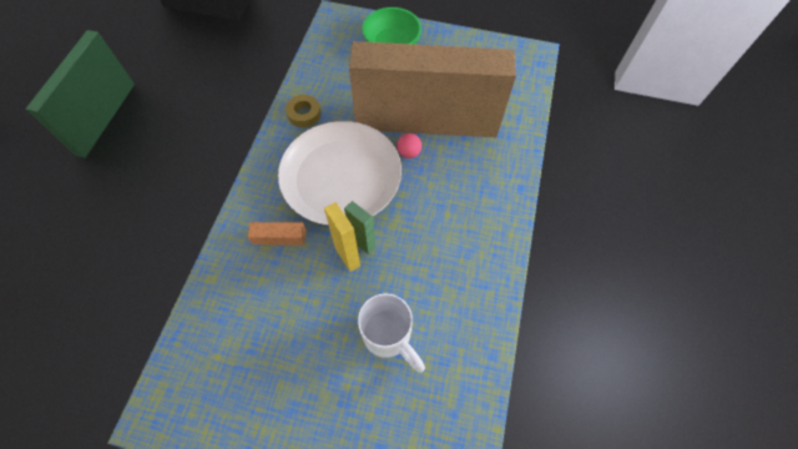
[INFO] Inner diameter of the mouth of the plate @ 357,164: 20.3 cm
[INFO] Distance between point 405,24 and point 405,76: 28.9 cm
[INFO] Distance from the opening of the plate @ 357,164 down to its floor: 2.2 cm
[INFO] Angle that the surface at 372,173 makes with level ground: 0 deg
